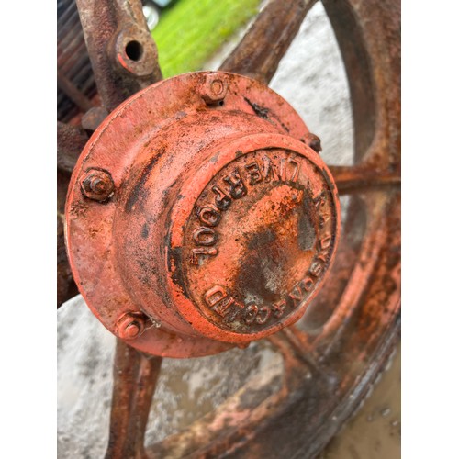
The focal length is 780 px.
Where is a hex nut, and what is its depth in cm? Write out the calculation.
Location: (97, 184)
Opposite edges: (83, 174), (110, 195)
Apparent size = √((110 − 83)² + (195 − 174)²) = 34 px
Real size ≈ 2.6 cm
Distance = focal length × real size / apparent size = 780 × 2.6 / 34 = 59.6 cm
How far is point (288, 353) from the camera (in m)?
0.875
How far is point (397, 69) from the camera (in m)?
0.883
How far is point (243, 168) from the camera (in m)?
0.586
